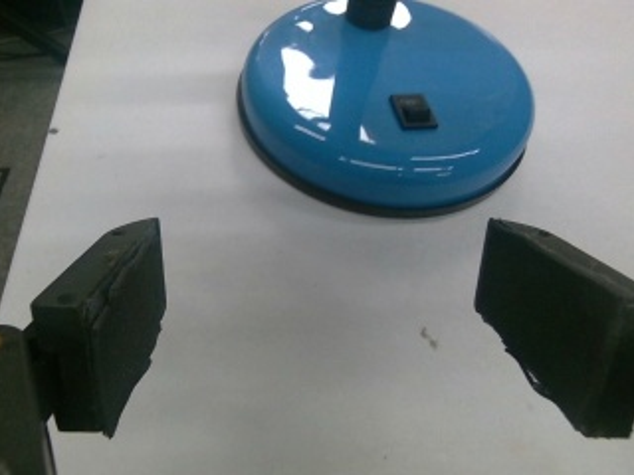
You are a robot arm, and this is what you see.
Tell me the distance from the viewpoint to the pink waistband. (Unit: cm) not found
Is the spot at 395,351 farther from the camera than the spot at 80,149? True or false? false
